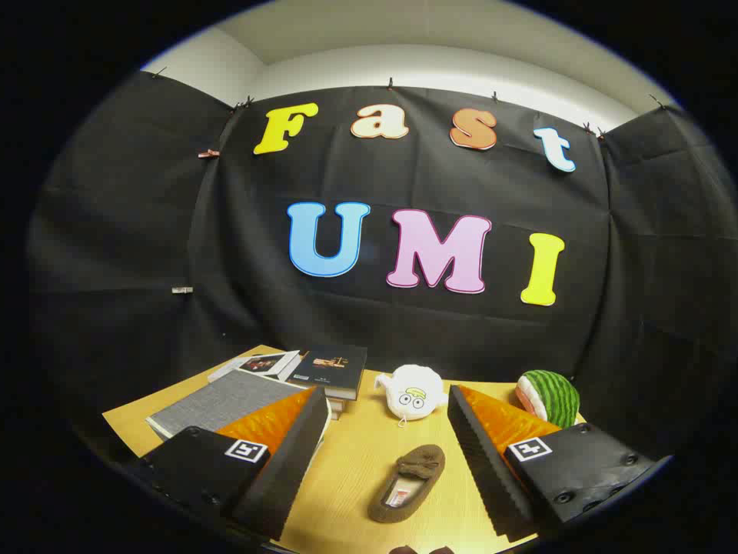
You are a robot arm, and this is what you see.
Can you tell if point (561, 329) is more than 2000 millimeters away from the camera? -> no
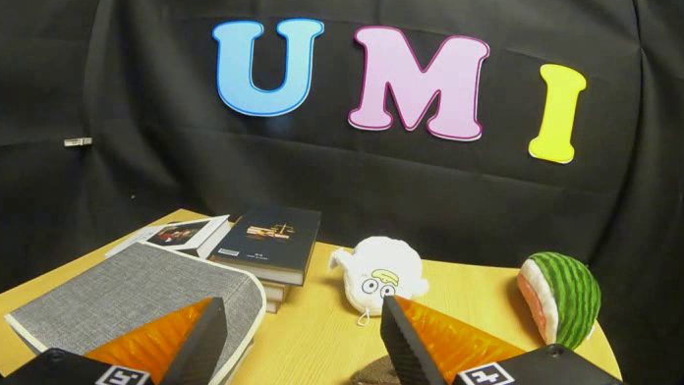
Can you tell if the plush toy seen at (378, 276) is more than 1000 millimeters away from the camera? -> no
